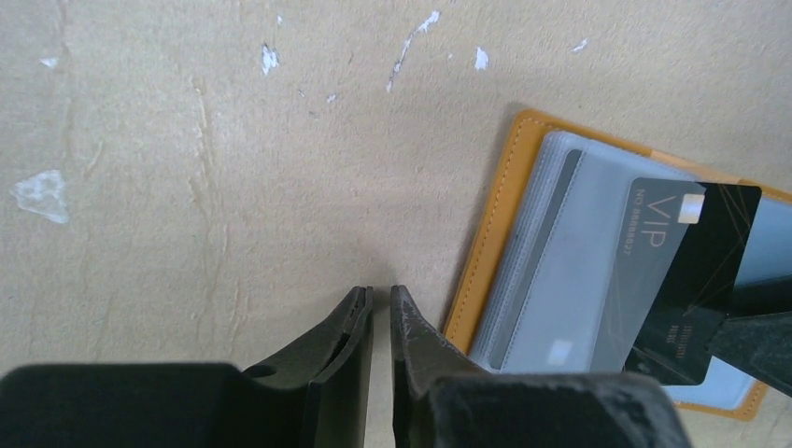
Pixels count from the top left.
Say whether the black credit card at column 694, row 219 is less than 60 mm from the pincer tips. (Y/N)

N

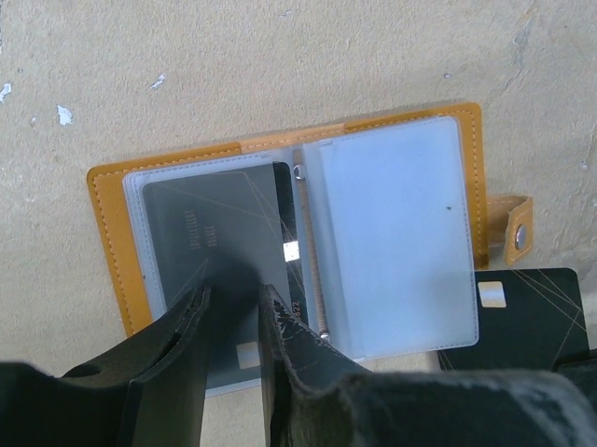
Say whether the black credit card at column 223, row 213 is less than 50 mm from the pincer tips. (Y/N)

Y

